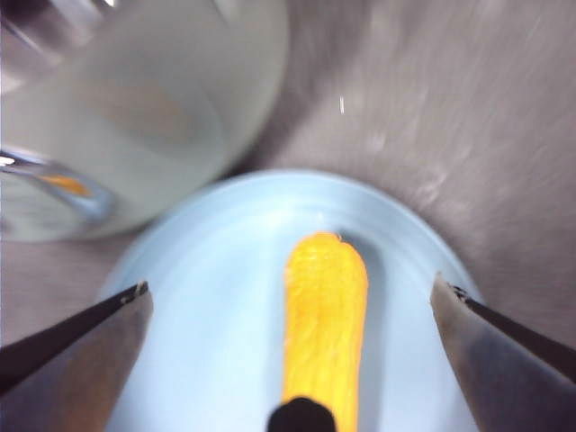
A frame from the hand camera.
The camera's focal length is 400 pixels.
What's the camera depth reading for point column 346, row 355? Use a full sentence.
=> Point column 346, row 355 has a depth from the camera of 18.4 cm.
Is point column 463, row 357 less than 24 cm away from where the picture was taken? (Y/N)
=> Y
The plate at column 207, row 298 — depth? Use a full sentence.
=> The plate at column 207, row 298 is at a depth of 23.5 cm.
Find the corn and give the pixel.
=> column 324, row 314
